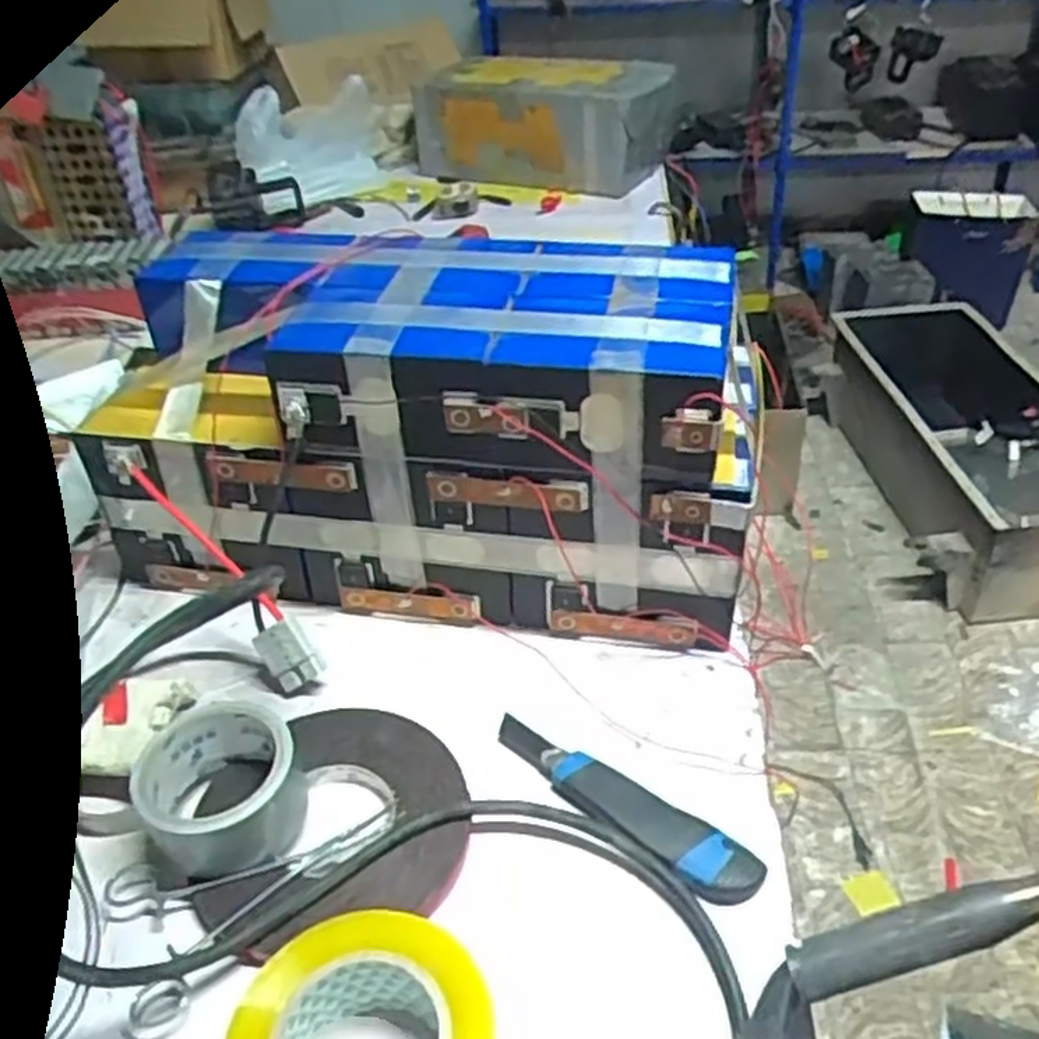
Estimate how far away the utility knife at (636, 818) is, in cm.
59.2
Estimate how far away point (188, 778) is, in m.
0.545
